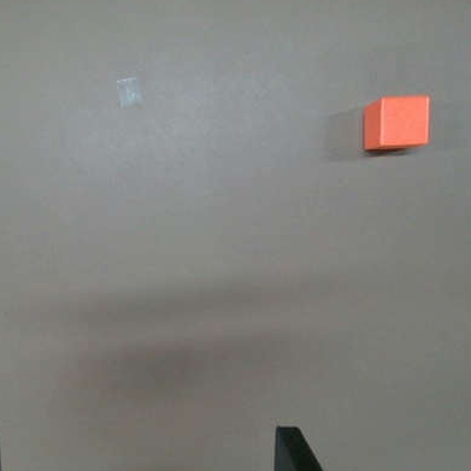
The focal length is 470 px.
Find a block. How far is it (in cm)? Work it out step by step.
Pixel: (396, 122)
Edge pixels: (396, 96), (396, 148)
Span in pixels = 148 - 96 = 52 px
Real span ≈ 5.3 cm
Distance = focal length · real span / span in pixels = 470 · 5.3 / 52 = 47.9 cm
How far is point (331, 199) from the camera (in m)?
0.535
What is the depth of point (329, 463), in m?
0.579
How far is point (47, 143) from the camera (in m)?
0.538
